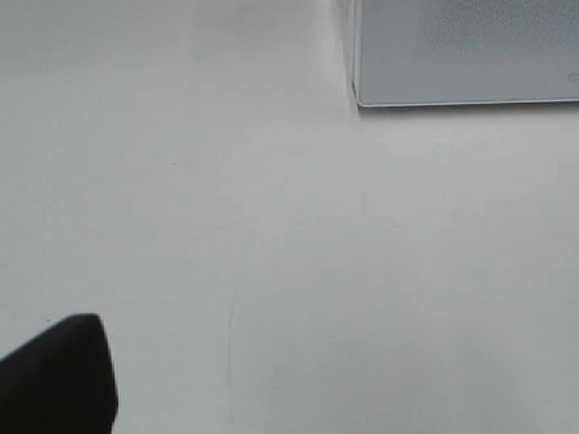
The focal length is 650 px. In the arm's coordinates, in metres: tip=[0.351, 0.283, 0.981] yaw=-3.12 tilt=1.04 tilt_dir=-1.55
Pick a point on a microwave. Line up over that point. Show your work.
Microwave: at (567, 9)
Spot straight below the gripper: below the picture
Gap right in the picture ≈ 0.150 m
Gap up in the picture ≈ 0.364 m
Picture right, in the arm's axes = (cos(yaw), sin(yaw)) = (cos(-3.12), sin(-3.12)) = (-1.000, -0.022)
Picture up, in the arm's axes = (-sin(yaw), cos(yaw)) = (0.022, -1.000)
Move = gap right × picture right + gap up × picture up = 0.150 × (-1.000, -0.022) + 0.364 × (0.022, -1.000) = (-0.142, -0.367) m
New position = tip + move = (0.351, 0.283) + (-0.142, -0.367) = (0.209, -0.084) m
Distance to move = √((-0.142)² + (-0.367)²) = 0.394 m
Lined up before moving (within 0.02 m)? 0.394 ≥ 0.02, so no
